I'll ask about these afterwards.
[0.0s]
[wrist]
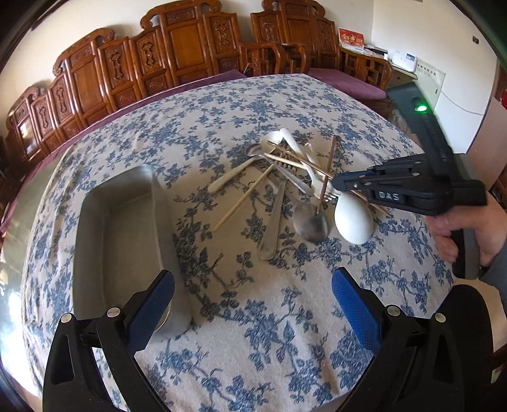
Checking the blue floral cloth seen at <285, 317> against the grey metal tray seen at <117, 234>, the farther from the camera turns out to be the grey metal tray.
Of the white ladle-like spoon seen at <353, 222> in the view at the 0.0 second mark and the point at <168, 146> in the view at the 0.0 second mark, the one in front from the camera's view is the white ladle-like spoon seen at <353, 222> in the view at the 0.0 second mark.
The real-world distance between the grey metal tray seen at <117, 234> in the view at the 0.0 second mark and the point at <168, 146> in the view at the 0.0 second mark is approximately 7.8 inches.
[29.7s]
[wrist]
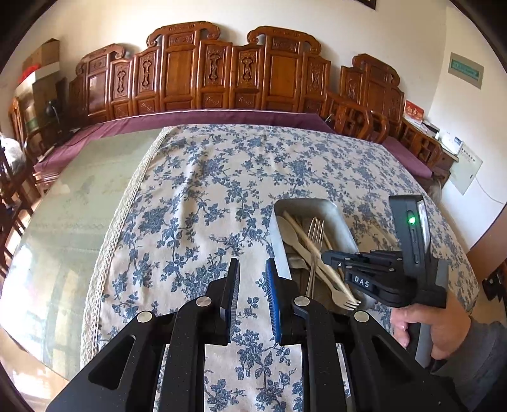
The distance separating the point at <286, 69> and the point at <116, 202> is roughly 51.5 inches.
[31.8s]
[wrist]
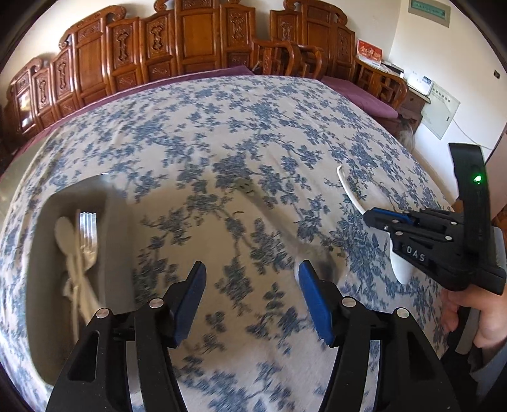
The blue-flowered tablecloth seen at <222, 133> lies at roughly 11.5 inches from the camera.
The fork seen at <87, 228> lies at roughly 5.8 inches from the camera.
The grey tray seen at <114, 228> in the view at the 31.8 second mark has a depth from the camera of 5.5 inches.
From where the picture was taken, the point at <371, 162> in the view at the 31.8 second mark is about 11.3 inches away.
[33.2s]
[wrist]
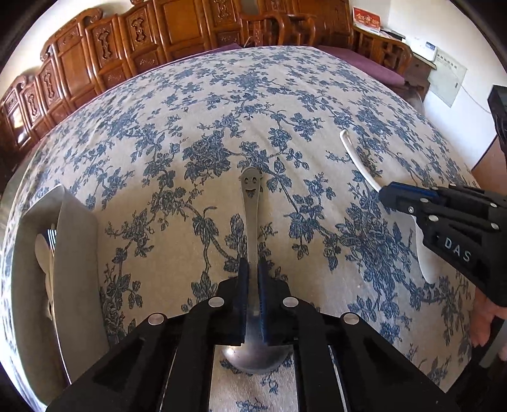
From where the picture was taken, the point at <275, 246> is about 5.4 inches away.
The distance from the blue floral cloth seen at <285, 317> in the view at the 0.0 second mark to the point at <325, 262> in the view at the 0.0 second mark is 2.8 inches.
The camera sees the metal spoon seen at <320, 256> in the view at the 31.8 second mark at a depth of 7.2 inches.
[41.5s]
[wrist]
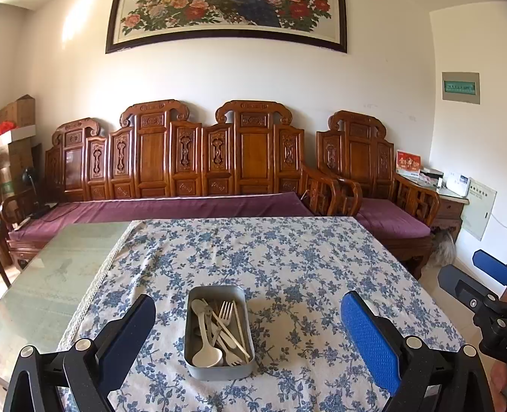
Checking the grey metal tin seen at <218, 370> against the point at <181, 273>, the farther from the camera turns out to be the point at <181, 273>.
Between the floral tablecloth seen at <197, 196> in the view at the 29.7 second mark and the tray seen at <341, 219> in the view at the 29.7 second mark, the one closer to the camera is the tray.
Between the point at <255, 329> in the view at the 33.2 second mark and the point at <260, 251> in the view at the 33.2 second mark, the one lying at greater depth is the point at <260, 251> in the view at the 33.2 second mark.
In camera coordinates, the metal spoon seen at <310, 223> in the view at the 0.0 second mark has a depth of 8.8 inches.
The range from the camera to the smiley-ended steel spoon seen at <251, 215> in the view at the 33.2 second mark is 5.9 inches.
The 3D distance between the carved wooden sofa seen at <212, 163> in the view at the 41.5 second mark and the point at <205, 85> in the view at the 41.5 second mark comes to 22.2 inches.
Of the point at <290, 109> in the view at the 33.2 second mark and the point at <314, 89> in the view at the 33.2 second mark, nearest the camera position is the point at <290, 109> in the view at the 33.2 second mark.
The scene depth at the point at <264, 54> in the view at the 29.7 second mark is 38.4 inches.
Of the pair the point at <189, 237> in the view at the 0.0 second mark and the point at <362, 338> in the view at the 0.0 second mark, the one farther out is the point at <189, 237> in the view at the 0.0 second mark.
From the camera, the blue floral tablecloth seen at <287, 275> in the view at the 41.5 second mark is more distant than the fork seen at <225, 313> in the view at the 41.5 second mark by 6.5 inches.
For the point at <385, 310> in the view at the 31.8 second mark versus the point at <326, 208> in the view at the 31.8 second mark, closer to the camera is the point at <385, 310> in the view at the 31.8 second mark.
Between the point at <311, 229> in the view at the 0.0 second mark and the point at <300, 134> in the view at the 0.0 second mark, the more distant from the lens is the point at <300, 134> in the view at the 0.0 second mark.
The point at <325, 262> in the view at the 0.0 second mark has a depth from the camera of 7.7 inches.
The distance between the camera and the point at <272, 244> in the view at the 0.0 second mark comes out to 8.3 inches.
